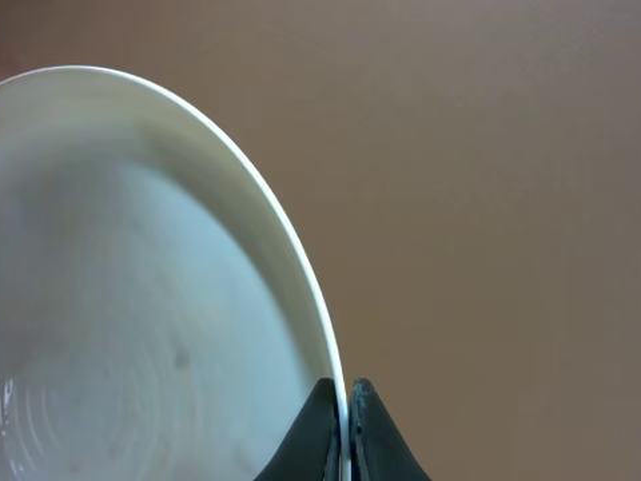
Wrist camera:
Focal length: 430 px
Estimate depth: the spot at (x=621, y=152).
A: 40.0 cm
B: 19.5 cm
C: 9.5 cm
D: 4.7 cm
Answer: A
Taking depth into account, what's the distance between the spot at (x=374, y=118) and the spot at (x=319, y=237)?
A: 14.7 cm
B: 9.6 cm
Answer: A
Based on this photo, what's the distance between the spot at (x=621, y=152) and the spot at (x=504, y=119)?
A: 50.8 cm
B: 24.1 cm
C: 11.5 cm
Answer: C
